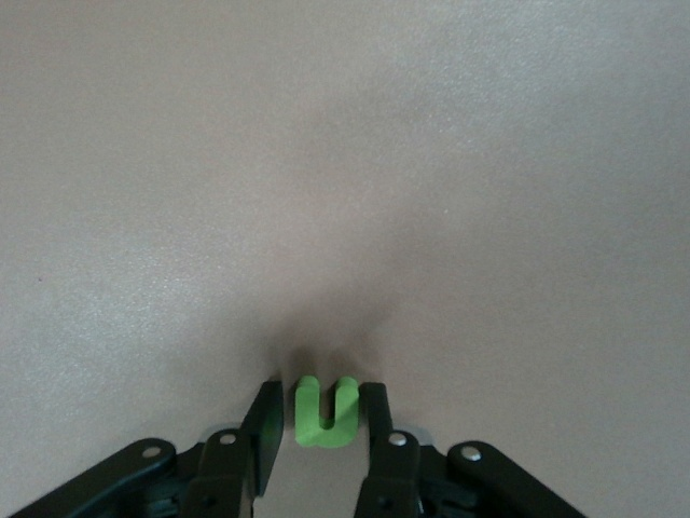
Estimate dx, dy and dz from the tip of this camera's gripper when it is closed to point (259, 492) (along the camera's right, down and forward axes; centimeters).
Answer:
(-1.7, 0.7, -3.8)

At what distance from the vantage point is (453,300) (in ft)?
0.505

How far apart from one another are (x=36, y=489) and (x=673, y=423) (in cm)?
24.8

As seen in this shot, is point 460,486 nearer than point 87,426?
Yes

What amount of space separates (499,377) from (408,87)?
11.1cm

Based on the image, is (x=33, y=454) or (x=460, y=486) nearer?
(x=460, y=486)

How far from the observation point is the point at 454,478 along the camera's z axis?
0.106 m

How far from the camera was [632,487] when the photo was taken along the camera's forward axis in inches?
6.45

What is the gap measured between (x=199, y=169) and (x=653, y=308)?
0.174 metres

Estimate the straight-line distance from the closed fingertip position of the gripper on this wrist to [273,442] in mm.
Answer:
25

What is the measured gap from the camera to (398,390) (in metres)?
0.158

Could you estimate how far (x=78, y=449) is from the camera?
0.522 feet

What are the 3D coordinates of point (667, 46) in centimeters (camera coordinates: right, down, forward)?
(11.1, -7.5, 14.4)

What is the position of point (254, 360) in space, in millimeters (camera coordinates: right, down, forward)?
(-35, 36, 156)

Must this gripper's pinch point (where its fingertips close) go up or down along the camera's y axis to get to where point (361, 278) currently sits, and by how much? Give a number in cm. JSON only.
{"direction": "up", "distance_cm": 5.7}

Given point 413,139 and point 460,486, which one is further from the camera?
point 413,139

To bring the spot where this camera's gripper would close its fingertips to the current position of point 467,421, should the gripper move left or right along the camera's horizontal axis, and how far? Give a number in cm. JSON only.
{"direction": "right", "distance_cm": 5.6}

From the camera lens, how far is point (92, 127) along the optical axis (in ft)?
0.476

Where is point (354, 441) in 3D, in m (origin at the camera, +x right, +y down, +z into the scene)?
(0.002, 0.069, 0.160)

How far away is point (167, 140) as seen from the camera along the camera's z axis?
0.146 metres

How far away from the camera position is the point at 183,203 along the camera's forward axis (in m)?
0.148

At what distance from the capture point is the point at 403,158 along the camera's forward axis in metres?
0.148

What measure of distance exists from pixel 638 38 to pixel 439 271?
106 mm

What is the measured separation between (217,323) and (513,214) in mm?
115

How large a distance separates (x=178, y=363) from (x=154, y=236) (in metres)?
0.048
